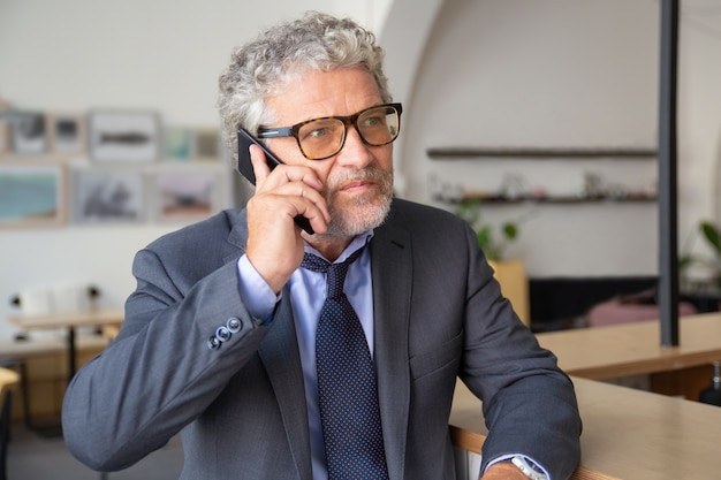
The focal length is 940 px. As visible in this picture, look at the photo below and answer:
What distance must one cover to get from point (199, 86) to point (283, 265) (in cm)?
748

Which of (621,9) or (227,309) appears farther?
(621,9)

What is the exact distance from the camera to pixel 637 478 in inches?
64.2

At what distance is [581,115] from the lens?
10305 millimetres

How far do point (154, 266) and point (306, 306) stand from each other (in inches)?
12.3

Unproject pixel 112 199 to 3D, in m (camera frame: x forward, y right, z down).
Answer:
(8.55, -2.25, -0.37)

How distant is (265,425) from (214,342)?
26cm

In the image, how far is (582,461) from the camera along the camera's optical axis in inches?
69.4

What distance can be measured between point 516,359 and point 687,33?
978cm

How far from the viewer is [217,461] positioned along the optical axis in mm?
1730

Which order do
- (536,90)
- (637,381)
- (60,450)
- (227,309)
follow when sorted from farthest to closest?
(536,90), (60,450), (637,381), (227,309)

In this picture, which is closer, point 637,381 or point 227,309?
point 227,309

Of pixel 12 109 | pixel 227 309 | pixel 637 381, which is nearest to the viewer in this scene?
pixel 227 309

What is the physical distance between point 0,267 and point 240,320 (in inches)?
282

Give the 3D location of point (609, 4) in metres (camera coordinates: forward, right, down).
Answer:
(10.30, 2.73, -2.58)

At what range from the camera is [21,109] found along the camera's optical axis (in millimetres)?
8133

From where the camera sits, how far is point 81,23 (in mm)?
8312

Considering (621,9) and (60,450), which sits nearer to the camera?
(60,450)

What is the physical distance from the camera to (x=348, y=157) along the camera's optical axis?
1.76 metres

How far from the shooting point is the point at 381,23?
8.41 metres

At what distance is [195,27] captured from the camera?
873cm

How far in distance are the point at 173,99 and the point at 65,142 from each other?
3.43 ft

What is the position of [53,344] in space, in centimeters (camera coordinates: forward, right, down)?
(813, -265, 91)
